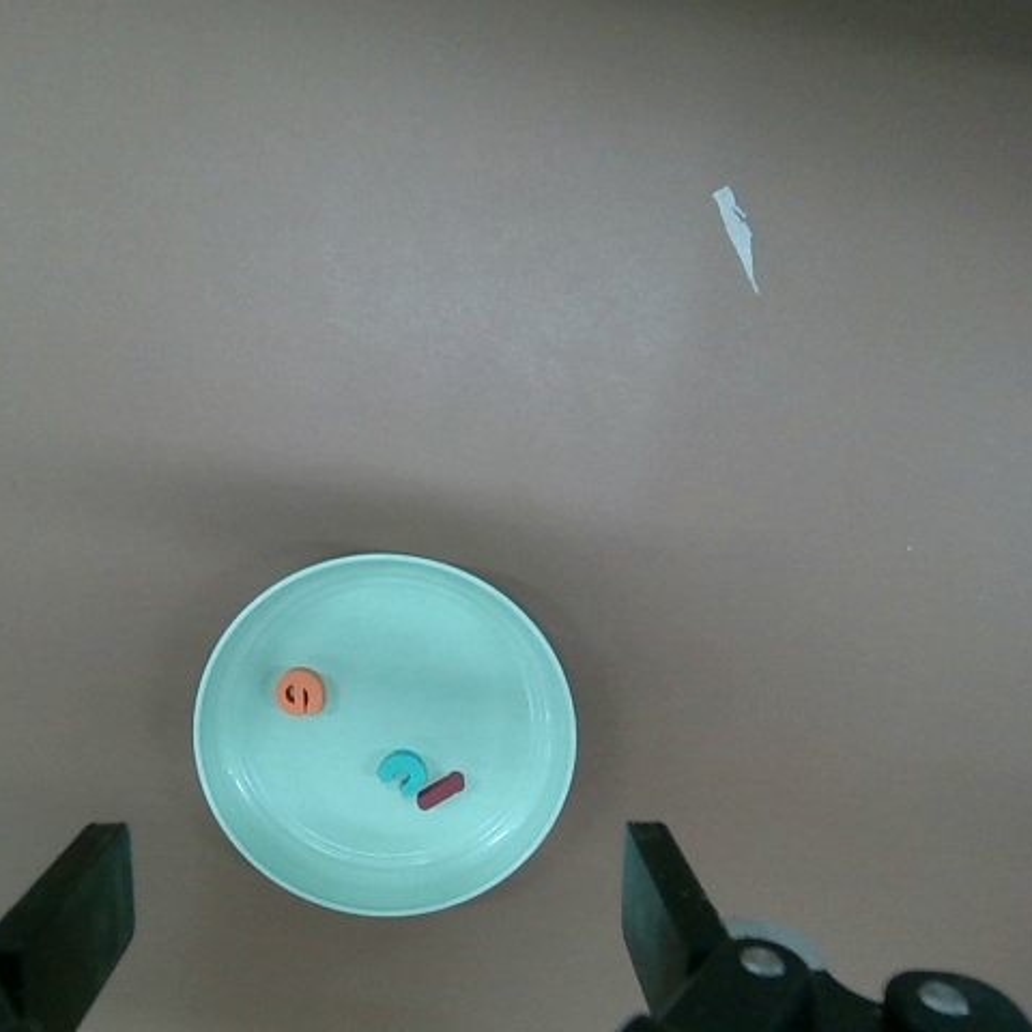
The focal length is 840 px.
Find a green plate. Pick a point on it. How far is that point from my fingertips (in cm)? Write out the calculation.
Where the fingertips would meet: at (380, 840), depth ≈ 16.4 cm
Green plate: at (433, 665), depth ≈ 44.3 cm
Forward = object depth - fingertip depth = 44.3 - 16.4 = 27.9 cm
Right of the fingertips ≈ 1.1 cm
Down from the fingertips ≈ 1.2 cm
Total distance = √(forward² + right² + down²) = √(27.9² + 1.1² + 1.2²) = 27.9 cm
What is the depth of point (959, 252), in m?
0.416
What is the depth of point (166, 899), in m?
0.472
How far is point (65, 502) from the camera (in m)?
0.438
